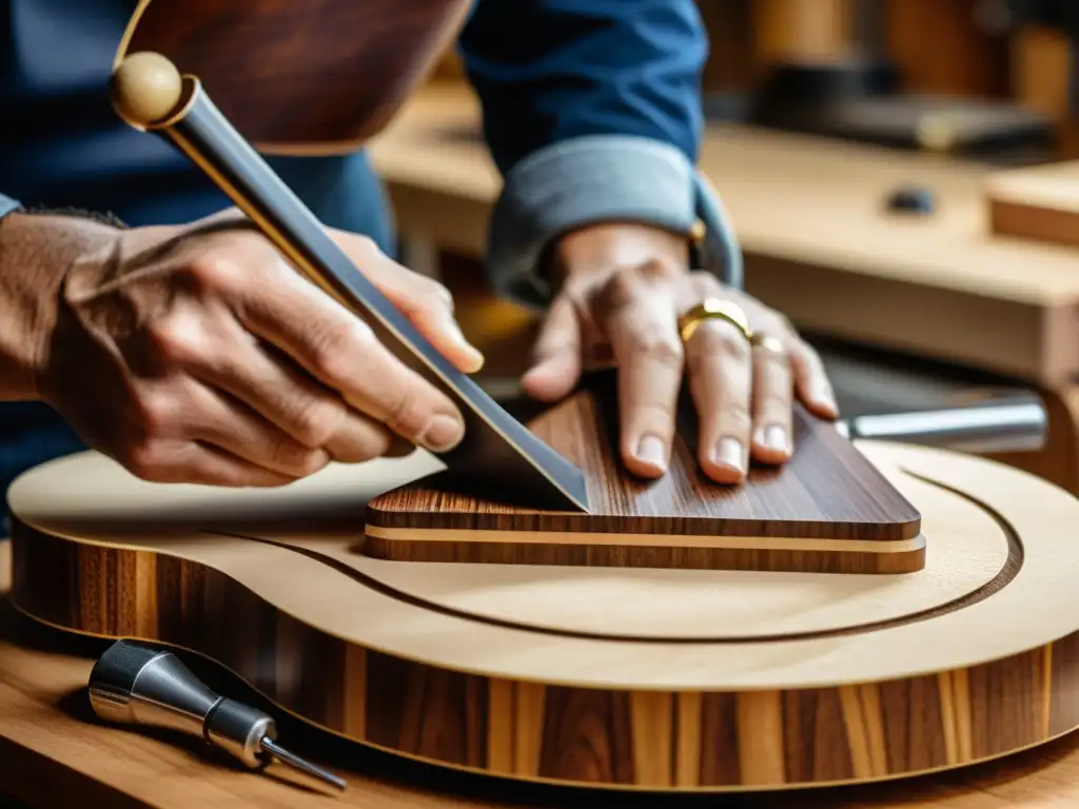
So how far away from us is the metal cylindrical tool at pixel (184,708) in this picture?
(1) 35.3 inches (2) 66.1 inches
1
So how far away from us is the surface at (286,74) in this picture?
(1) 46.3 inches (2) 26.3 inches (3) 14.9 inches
1
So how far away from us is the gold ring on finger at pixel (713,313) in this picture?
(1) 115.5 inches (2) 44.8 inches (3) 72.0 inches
2
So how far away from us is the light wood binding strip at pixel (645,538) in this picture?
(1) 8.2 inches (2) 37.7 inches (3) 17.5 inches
2
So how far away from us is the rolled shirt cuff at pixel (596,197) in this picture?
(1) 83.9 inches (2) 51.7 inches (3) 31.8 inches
2
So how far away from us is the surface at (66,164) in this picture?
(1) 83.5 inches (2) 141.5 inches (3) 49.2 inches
3
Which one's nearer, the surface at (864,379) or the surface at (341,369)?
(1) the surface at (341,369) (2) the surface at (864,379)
1
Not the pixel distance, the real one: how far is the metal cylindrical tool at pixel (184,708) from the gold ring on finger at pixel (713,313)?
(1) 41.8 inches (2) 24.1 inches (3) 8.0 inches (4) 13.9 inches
4
